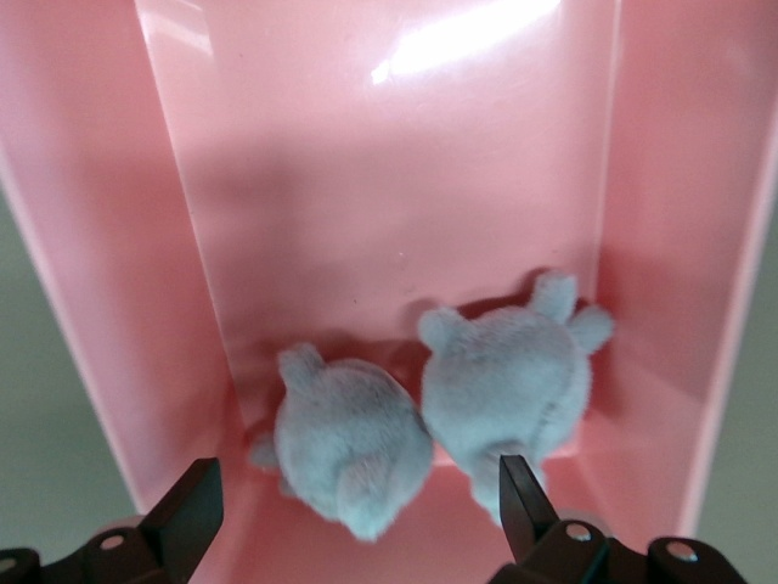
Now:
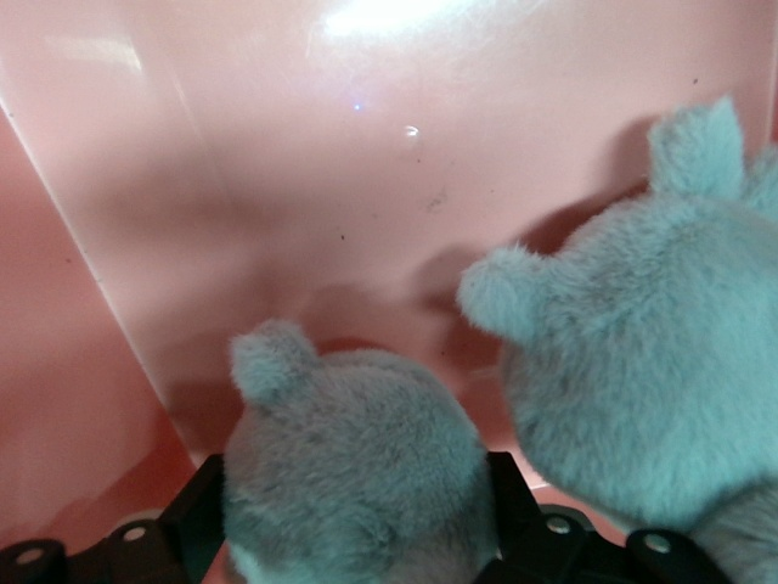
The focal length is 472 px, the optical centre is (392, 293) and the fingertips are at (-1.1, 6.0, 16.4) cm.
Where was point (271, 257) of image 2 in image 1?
[311, 301]
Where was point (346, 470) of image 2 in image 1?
[329, 418]
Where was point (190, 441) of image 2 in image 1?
[252, 410]
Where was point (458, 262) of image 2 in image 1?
[422, 307]
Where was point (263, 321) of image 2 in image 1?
[296, 343]
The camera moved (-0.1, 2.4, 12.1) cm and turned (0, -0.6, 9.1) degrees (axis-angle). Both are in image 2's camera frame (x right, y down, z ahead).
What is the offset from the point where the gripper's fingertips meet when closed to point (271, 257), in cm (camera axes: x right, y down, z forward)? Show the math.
Same point in image 1: (311, 301)
Lens distortion: small
With the camera's turn undone = (311, 301) rotated by (0, 0.6, -9.1) degrees = (318, 313)
Shift in y = 313 - 257 = 56 px
Pixels from centre = 313 - 293 = 20 px
Depth = (focal length * move down - pixels from centre * move ahead) / shift = (472 * 2.4 - 20 * 12.1) / 56 = (1132.8 - 242) / 56 = 890.8 / 56 = 15.9 cm
Right of the camera = (x - centre x) * depth / focal length = (271 - 392) * 15.9 / 472 = -4.1 cm
Down from the camera = (y - centre y) * depth / focal length = (257 - 293) * 15.9 / 472 = -1.2 cm
From the fingertips = (right, down, depth) - fingertips = (-4.1, -1.2, 15.9) - (-1.1, 6.0, 16.4) = (-3.0, -7.2, -0.5) cm
Between the fingers? no
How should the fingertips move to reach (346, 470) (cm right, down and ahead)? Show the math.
Same point in image 1: (329, 418)
Lens distortion: small
With the camera's turn undone = (329, 418) rotated by (0, 0.6, -9.1) degrees = (355, 426)
Shift in y = 426 - 470 = -44 px
Pixels from centre = 426 - 293 = 133 px
Depth = (focal length * move down - pixels from centre * move ahead) / shift = (472 * 2.4 - 133 * 12.1) / (-44) = (1132.8 - 1609.3) / (-44) = -476.5 / (-44) = 10.8 cm
Right of the camera = (x - centre x) * depth / focal length = (346 - 392) * 10.8 / 472 = -1.1 cm
Down from the camera = (y - centre y) * depth / focal length = (470 - 293) * 10.8 / 472 = 4.1 cm
From the fingertips = (right, down, depth) - fingertips = (-1.1, 4.1, 10.8) - (-1.1, 6.0, 16.4) = (0.0, -1.9, -5.6) cm
Between the fingers? no
